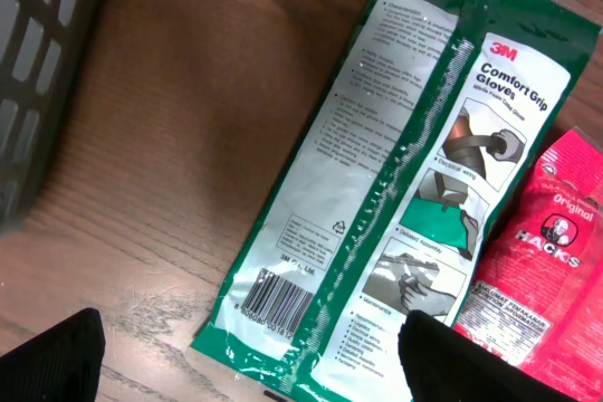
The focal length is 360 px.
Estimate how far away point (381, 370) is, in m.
0.220
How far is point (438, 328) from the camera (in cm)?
8.0
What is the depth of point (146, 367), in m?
0.231
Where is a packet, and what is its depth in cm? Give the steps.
Pixel: (411, 158)
Endpoints: (303, 139), (486, 234)
Size in pixels = sqrt((486 - 303)^2 + (234 - 139)^2) = 206 px
Physical size ≈ 12.5 cm
Depth = focal length * physical size / size in pixels = 360 * 12.5 / 206 = 21.8 cm
